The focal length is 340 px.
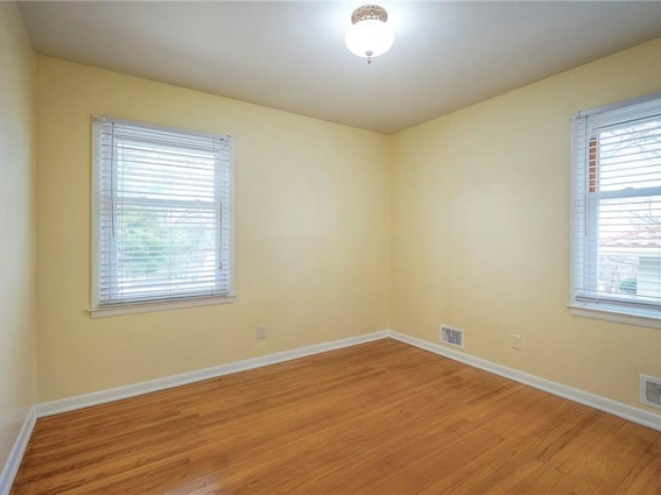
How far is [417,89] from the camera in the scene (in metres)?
2.93

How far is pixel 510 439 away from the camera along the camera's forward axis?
82.3 inches

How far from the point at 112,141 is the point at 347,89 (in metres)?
1.95

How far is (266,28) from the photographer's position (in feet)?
6.95

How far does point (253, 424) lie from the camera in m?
2.31

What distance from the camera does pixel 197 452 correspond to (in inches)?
79.5

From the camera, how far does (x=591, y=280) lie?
2507mm

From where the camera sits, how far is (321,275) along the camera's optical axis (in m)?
3.78

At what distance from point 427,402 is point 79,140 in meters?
3.29

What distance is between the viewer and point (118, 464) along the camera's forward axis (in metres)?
1.92

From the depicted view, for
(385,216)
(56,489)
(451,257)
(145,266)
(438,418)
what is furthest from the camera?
(385,216)

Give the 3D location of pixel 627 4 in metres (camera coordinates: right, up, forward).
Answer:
(1.66, 1.36, 1.84)

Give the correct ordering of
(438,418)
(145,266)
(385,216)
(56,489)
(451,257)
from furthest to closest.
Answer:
1. (385,216)
2. (451,257)
3. (145,266)
4. (438,418)
5. (56,489)

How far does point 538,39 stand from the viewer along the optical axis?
2182 mm

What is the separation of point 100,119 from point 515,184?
3437mm

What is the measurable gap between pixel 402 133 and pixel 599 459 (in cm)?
348

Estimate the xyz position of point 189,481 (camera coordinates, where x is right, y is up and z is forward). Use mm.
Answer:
(-732, -1219, 1773)

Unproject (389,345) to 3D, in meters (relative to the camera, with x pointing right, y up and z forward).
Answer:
(0.71, -1.16, 3.99)

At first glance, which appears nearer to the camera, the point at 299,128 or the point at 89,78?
the point at 89,78

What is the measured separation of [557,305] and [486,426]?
3.84ft

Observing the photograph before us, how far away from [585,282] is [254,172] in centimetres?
298

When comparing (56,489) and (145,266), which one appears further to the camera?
(145,266)

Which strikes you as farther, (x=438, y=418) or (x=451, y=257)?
(x=451, y=257)
